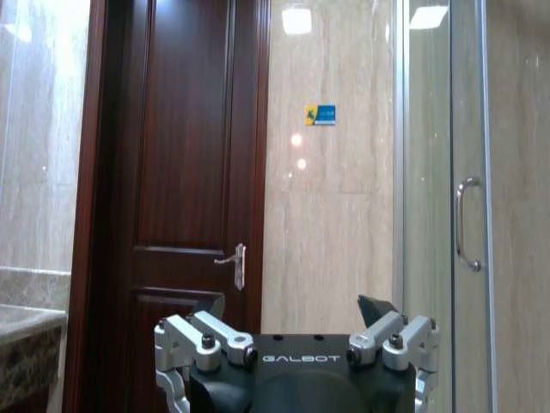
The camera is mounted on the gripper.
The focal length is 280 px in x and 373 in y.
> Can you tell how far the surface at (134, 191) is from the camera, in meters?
The surface at (134, 191) sits about 1.281 meters away.
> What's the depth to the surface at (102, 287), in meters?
I'd say 1.246 meters.
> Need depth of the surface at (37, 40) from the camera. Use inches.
Roughly 50.8 inches.
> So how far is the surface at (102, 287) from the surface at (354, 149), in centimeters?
Just about 117.5 centimeters.
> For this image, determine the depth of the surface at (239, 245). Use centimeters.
121.0 centimeters from the camera.
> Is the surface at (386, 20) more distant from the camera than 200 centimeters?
no
